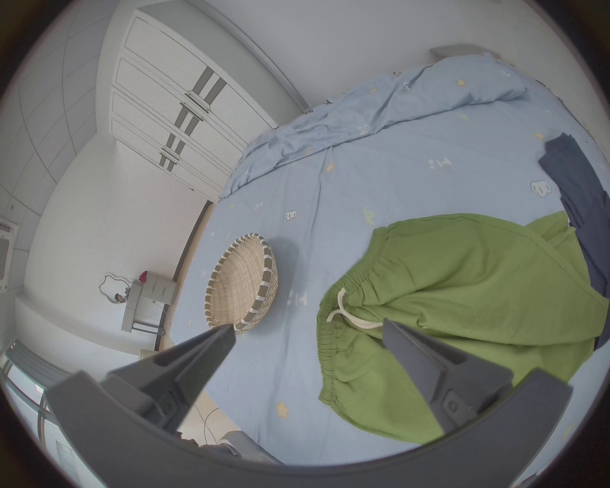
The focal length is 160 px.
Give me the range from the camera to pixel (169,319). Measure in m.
2.221 metres.

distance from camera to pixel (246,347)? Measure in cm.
36.2 centimetres.

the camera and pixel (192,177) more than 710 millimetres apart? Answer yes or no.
Yes.

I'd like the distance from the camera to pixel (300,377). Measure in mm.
258 millimetres.

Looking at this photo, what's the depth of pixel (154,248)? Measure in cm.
203.2 centimetres.

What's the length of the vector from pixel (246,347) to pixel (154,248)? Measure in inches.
108.9 inches.

